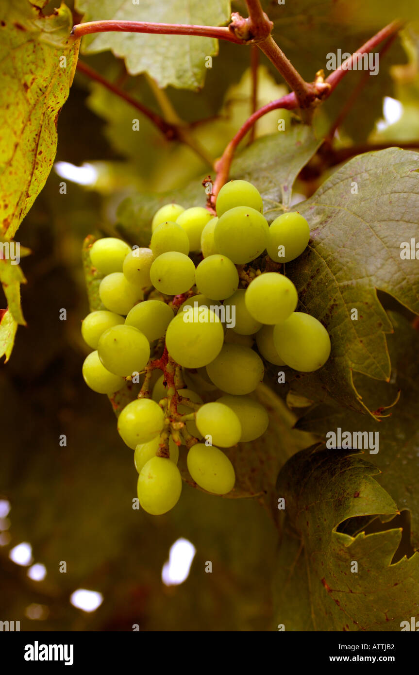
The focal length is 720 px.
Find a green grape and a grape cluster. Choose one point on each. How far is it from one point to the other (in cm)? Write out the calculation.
Green grape: pixel (195, 337), depth ≈ 20.2 cm
Grape cluster: pixel (197, 334), depth ≈ 20.2 cm
Offset in the image plane ≈ 0.1 cm
Depth offset = 20.2 - 20.2 = 0.0 cm
Straight-line distance = √(offset in the image plane² + depth offset²) = √(0.1² + 0.0²) = 0.1 cm
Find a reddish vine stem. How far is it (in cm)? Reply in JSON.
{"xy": [154, 29], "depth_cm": 23.5}
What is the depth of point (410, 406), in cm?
27.0
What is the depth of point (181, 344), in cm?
20.4
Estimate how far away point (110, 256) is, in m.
0.246
